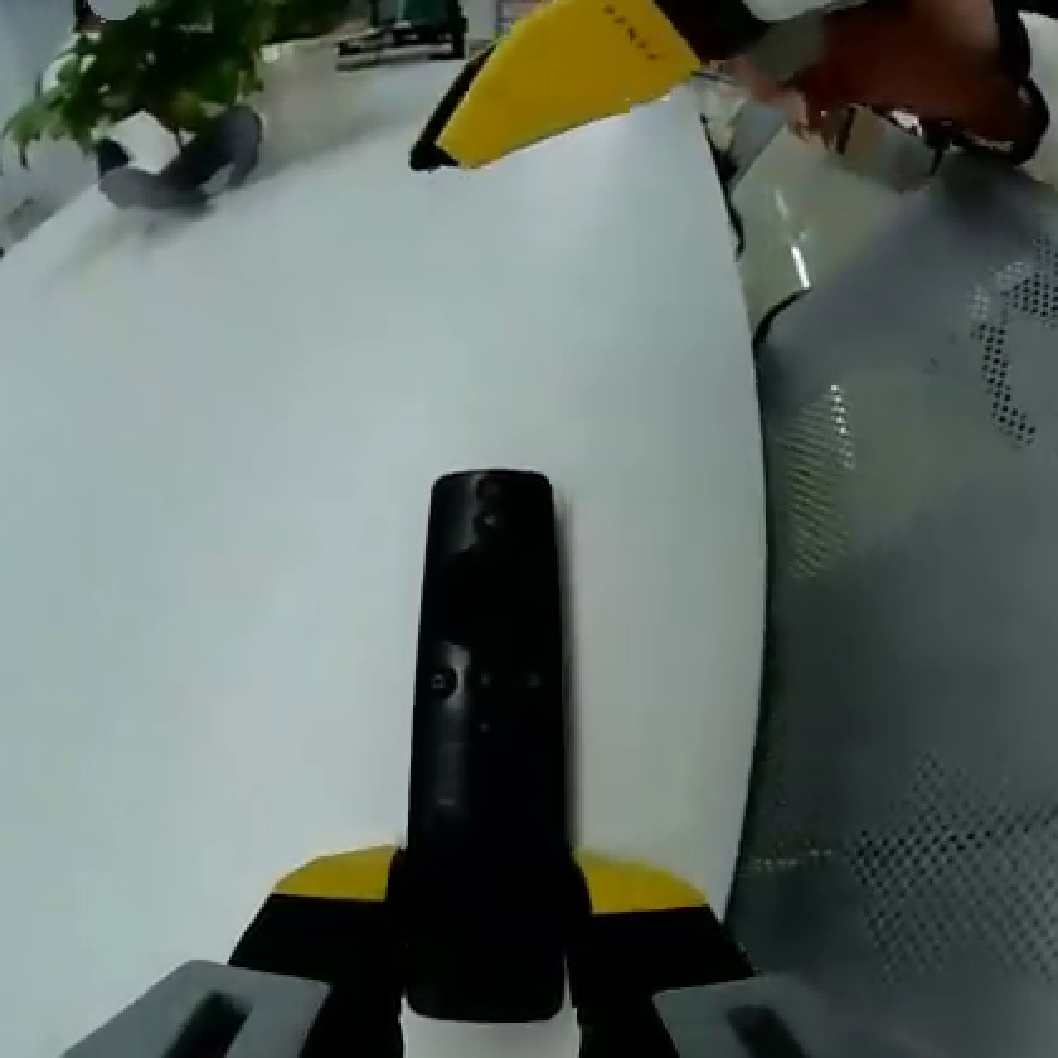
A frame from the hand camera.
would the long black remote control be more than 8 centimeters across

No.

